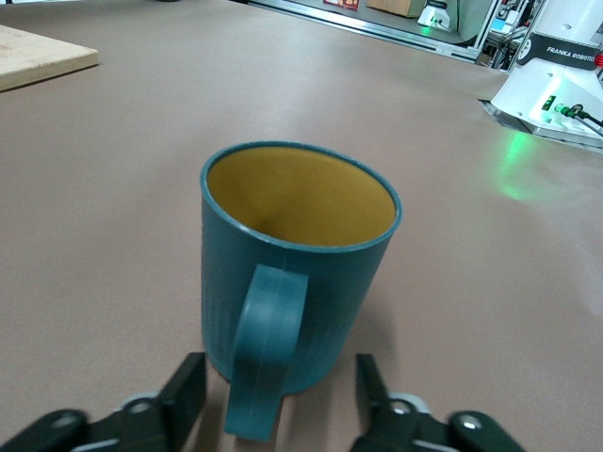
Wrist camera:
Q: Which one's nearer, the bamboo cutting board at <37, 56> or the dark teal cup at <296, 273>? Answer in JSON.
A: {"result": "dark teal cup"}
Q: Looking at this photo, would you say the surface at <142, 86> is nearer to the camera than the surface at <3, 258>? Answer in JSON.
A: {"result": false}
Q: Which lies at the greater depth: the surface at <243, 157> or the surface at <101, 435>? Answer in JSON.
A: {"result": "surface at <243, 157>"}
